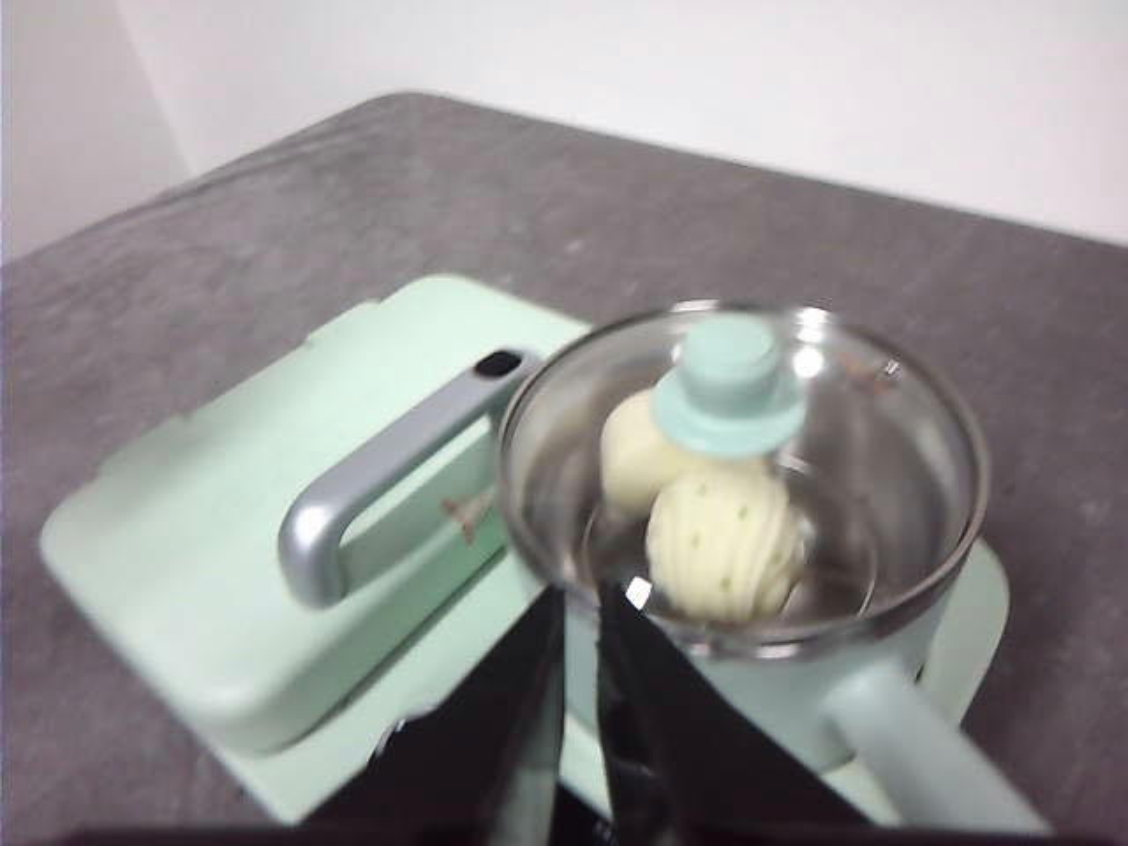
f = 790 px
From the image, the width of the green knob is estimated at 4.3 centimeters.
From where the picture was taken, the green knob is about 24.0 centimeters away.
